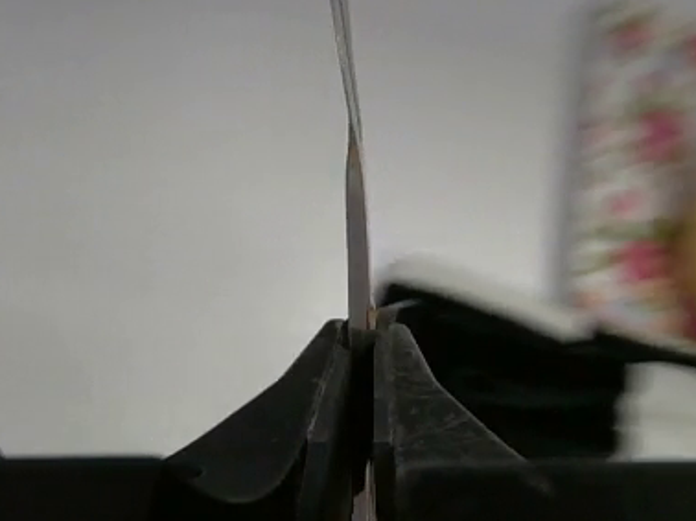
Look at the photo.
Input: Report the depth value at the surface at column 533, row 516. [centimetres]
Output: 3.1 cm.
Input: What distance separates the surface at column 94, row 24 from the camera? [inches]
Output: 15.7 in.
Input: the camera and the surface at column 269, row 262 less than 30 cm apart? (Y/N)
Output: N.
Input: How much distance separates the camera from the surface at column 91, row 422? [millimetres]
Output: 336 mm.
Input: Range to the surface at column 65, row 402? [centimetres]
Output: 33.6 cm.
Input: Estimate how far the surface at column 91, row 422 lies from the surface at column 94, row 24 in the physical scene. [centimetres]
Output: 21.2 cm.
